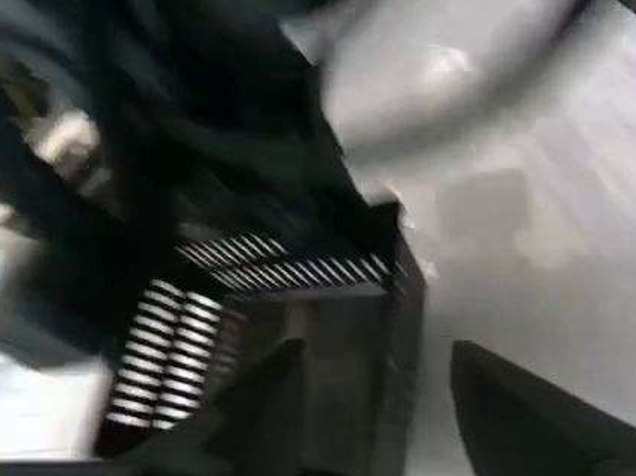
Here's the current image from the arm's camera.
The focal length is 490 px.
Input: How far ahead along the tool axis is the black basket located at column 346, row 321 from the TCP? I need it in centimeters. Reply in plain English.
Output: I'd say 15.4 centimetres.
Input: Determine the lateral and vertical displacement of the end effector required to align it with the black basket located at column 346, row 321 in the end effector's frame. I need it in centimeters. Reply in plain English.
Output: It's 0.4 centimetres left and 6.3 centimetres down in the gripper's frame.
